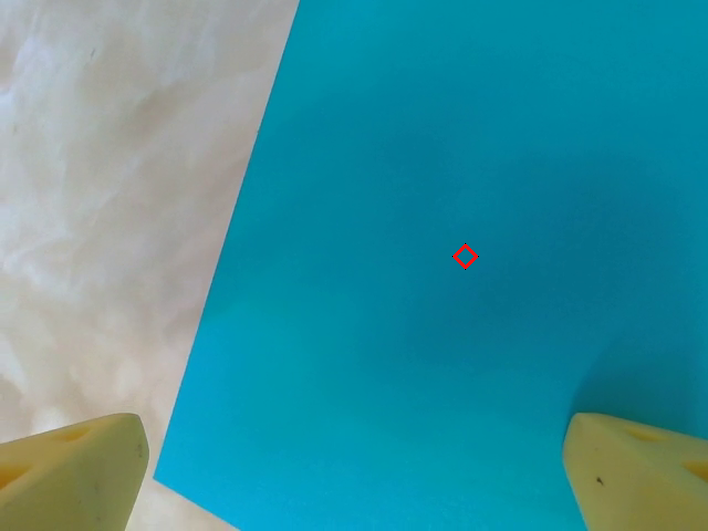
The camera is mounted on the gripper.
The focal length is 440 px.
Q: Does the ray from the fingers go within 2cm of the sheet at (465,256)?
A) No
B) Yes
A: A
